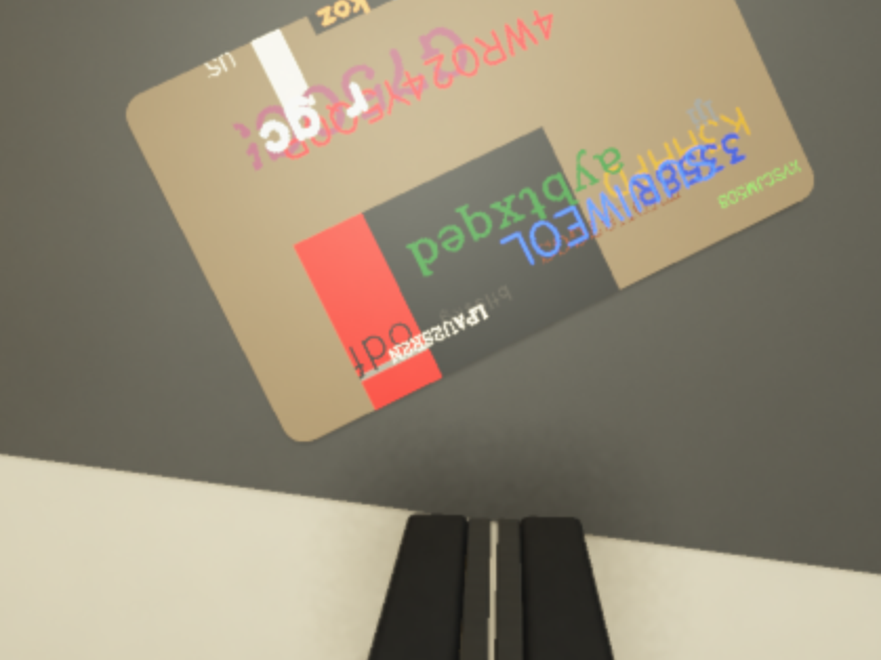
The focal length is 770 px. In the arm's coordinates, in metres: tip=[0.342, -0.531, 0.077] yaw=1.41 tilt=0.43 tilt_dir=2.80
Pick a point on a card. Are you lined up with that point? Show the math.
Card: at (472, 148)
Where the gripper would land: (477, 516)
Offset right in the image ≈ -0.002 m
Offset up in the image ≈ 0.053 m
Image right, in the arm's axes = (cos(yaw), sin(yaw)) = (cos(1.41), sin(1.41)) = (0.160, 0.987)
Image up, in the arm's axes = (-sin(yaw), cos(yaw)) = (-0.987, 0.160)
Move = offset right · image right + offset up · image up = -0.002 · (0.160, 0.987) + 0.053 · (-0.987, 0.160) = (-0.053, 0.007) m
Goal = tip + move = (0.342, -0.531) + (-0.053, 0.007) = (0.289, -0.524) m
Length of the move = √((-0.053)² + 0.007²) = 0.053 m
Lined up (within 0.02 m)? 0.053 ≥ 0.02, so no
